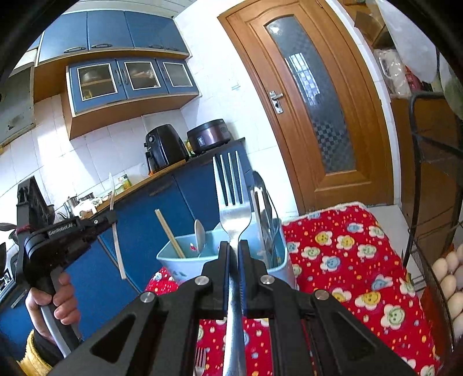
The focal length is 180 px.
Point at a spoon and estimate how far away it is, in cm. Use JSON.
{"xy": [200, 234], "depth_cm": 25.3}
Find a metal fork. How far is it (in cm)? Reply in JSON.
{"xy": [235, 216], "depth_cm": 14.0}
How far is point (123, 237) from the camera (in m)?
0.613
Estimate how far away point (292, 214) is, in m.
1.538
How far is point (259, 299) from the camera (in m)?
0.071
